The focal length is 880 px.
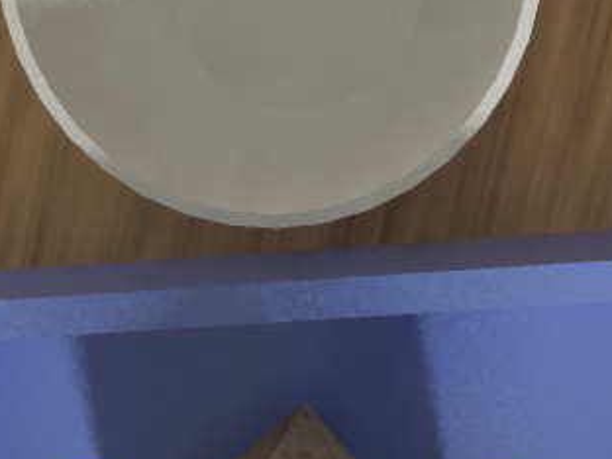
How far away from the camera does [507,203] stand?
224 millimetres

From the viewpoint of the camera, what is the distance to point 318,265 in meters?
0.197

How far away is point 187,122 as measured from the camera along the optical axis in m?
0.222

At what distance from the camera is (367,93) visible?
0.730 ft

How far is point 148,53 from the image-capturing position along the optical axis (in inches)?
8.88

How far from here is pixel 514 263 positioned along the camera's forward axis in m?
0.171

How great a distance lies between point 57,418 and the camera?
9.73 inches

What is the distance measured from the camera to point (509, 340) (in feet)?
0.735

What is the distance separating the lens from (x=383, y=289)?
0.564 feet
